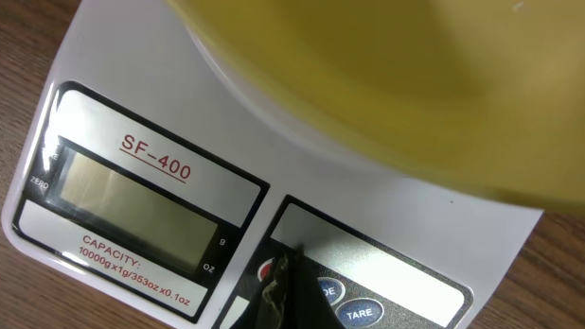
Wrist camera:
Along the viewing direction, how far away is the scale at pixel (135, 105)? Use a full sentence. The scale at pixel (135, 105) lies at roughly 9.0 cm from the camera.
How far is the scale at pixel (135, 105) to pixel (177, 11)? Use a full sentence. The actual distance between the scale at pixel (135, 105) and pixel (177, 11) is close to 2.9 cm.
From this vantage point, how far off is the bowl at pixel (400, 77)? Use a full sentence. The bowl at pixel (400, 77) has a depth from the camera of 9.5 cm.
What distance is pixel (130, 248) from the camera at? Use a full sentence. From the viewpoint of this photo, pixel (130, 248) is 10.0 cm away.
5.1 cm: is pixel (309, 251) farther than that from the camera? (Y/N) Y.
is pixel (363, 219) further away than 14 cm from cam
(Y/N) N.
